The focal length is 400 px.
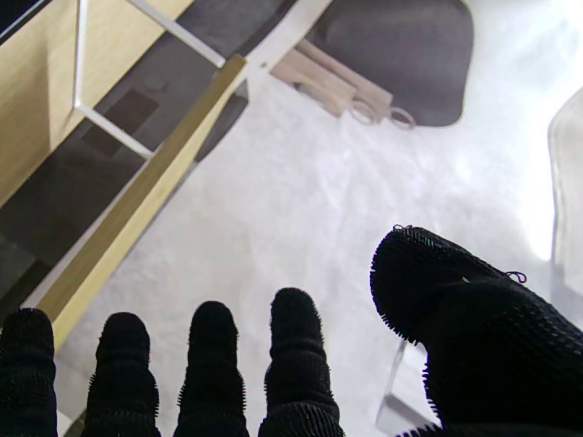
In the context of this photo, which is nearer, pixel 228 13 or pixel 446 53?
pixel 228 13

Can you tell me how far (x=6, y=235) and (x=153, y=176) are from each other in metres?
0.282

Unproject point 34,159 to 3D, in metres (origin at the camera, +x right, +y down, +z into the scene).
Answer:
(-0.311, -0.073, 0.433)

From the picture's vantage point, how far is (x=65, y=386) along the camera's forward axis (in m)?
0.387

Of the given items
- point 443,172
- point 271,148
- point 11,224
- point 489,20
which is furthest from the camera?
point 489,20

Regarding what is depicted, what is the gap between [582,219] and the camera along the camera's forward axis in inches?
32.07

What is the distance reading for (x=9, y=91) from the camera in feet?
1.029

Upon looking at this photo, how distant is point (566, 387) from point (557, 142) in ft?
3.222

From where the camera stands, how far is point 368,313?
572 millimetres

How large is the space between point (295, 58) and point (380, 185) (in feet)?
0.908

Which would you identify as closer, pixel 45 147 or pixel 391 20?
pixel 45 147

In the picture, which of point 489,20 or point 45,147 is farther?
point 489,20

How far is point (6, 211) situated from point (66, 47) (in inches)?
8.24

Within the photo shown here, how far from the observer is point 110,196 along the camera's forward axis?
0.476m

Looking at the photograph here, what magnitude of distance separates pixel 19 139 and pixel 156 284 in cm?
22.4

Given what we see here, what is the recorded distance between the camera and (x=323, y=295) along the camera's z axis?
21.87 inches

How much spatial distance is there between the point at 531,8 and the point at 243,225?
2.495 ft

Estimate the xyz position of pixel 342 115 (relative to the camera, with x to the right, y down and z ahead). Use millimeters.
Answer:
(82, -176, 712)

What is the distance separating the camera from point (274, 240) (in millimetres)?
557

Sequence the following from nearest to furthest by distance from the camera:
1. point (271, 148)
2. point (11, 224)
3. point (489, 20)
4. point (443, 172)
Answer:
point (11, 224) < point (271, 148) < point (443, 172) < point (489, 20)

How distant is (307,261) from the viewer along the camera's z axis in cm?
56.6

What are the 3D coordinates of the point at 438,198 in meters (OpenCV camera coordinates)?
(0.237, -0.032, 0.714)

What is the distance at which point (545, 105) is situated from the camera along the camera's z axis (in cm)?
92.3
